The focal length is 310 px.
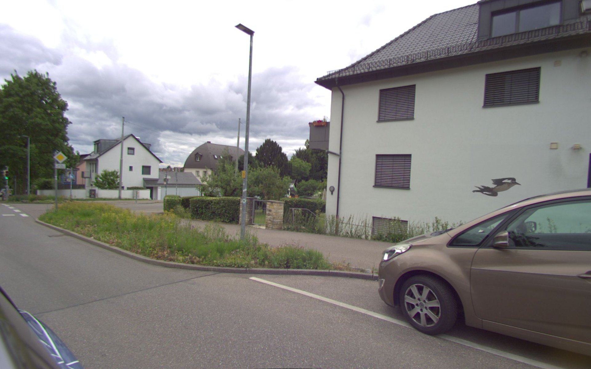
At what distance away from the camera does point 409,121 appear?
1253 centimetres

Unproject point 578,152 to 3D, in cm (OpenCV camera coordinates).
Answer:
(875, -92, 935)

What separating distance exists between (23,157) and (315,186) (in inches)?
1303

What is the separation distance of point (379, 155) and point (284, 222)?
5.02 metres

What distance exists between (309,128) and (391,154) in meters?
4.89

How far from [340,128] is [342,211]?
380 cm

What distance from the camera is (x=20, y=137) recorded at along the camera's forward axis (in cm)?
3428

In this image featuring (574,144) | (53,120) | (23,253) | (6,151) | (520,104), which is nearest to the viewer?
(23,253)

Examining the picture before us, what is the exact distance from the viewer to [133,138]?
43663 mm

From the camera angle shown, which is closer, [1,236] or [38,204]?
[1,236]

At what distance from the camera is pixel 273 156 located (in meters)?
63.1

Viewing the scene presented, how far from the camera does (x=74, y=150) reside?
37.1 meters

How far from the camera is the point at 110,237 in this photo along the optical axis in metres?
9.40

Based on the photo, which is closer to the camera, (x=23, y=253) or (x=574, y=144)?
(x=23, y=253)

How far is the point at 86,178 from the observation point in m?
50.7

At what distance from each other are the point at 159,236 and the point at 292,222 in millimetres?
6728

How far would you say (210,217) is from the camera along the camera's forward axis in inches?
607

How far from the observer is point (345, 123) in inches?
565

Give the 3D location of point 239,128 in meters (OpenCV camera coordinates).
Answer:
(-5.22, -5.44, 31.38)

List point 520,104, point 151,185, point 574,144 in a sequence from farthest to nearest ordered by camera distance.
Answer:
point 151,185, point 520,104, point 574,144

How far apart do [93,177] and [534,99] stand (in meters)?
50.4

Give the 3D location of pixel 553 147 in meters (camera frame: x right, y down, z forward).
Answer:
(8.31, -1.12, 9.72)

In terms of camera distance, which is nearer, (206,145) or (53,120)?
(53,120)
